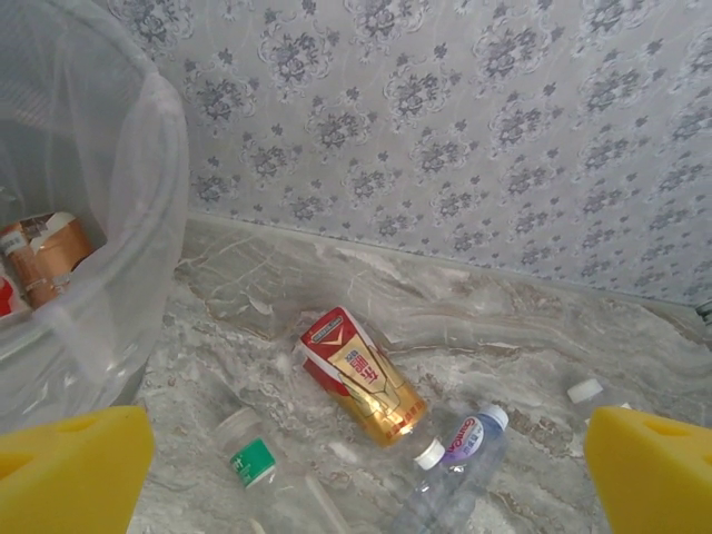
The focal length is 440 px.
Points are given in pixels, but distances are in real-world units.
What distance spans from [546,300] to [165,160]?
594mm

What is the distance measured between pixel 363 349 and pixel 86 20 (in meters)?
0.335

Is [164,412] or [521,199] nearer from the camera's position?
[164,412]

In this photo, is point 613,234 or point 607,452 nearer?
point 607,452

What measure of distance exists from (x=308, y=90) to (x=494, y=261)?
1.282ft

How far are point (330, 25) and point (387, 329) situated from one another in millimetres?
335

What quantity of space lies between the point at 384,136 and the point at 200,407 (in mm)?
328

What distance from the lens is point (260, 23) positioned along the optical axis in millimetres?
352

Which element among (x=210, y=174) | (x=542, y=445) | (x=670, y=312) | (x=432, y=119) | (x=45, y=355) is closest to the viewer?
(x=45, y=355)

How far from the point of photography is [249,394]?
1.451 ft

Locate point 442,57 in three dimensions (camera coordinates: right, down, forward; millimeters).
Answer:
(71, -184, 380)

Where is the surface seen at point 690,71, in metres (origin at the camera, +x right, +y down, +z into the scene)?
(0.303, -0.180, 0.397)

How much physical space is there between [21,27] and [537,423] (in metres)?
0.611

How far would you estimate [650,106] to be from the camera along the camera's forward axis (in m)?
0.428

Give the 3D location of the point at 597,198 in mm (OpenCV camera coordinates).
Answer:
(297, -87, 544)

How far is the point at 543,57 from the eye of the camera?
38.2 cm

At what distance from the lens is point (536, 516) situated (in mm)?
479

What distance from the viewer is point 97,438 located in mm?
77

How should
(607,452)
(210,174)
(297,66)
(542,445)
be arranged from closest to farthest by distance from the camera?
(607,452) < (297,66) < (210,174) < (542,445)

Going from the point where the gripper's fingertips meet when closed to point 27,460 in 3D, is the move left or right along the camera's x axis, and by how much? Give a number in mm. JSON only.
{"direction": "left", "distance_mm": 55}

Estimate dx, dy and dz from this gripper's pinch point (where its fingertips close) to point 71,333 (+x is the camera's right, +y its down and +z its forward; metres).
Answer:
(-0.109, -0.011, 0.067)

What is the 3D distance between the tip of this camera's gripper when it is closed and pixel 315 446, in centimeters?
37.7

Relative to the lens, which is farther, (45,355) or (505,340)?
(505,340)

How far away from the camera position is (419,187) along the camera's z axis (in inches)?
20.49

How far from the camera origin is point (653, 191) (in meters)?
0.536

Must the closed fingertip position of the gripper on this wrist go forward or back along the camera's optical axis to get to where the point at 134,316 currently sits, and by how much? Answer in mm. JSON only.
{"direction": "forward", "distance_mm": 93}

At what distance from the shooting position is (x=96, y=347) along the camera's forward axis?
173mm
